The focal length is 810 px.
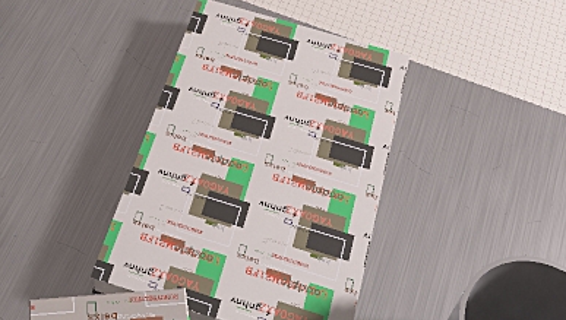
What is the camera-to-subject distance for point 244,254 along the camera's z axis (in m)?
0.524

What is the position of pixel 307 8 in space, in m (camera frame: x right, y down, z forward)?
(0.043, -0.277, 1.499)

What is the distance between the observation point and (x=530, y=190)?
2.047 feet

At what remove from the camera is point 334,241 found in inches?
21.29

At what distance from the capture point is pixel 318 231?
54.2cm

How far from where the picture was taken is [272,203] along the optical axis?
54.6cm

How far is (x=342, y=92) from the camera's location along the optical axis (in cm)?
59.9

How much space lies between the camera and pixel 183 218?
528 mm

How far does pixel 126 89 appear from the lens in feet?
1.980

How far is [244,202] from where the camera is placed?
1.780 ft
